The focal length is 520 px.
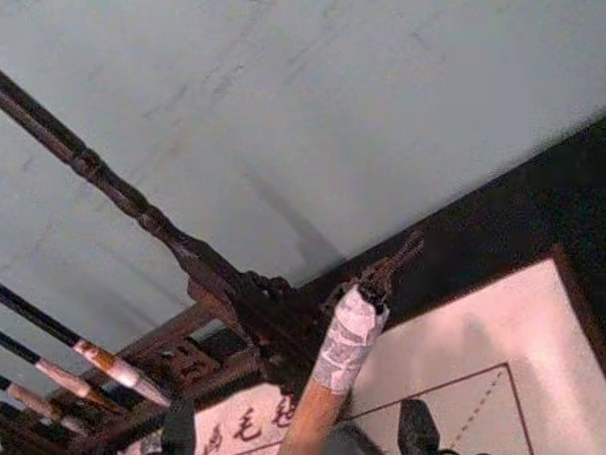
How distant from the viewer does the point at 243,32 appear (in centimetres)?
31.9

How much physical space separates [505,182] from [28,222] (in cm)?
37.5

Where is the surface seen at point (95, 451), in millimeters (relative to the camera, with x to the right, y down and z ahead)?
(-176, 190, 420)

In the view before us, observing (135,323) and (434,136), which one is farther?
(135,323)

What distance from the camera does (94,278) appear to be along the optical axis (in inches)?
18.26

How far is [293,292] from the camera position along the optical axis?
331 mm

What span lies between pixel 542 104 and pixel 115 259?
350 mm

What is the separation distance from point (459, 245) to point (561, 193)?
0.07m

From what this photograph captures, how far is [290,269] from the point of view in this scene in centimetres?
44.3

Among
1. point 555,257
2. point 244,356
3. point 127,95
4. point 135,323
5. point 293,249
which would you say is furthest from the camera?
point 135,323

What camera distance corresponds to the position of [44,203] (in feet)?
1.35

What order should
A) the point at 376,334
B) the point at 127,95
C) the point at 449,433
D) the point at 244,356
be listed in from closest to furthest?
the point at 376,334, the point at 449,433, the point at 244,356, the point at 127,95

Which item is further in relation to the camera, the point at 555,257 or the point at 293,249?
the point at 293,249

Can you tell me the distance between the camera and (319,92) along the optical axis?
0.34 meters

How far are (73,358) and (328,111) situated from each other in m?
0.38

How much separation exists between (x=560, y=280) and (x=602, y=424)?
3.09 inches

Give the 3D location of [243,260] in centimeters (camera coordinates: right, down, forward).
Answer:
(-5.1, 2.8, 43.8)

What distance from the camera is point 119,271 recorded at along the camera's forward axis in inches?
17.95

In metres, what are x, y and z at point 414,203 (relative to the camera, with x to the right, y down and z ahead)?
(0.082, -0.017, 0.393)

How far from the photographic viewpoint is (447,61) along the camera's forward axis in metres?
0.33

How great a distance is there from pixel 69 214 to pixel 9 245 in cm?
7.7

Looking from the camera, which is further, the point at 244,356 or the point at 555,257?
the point at 244,356

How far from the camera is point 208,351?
12.61 inches
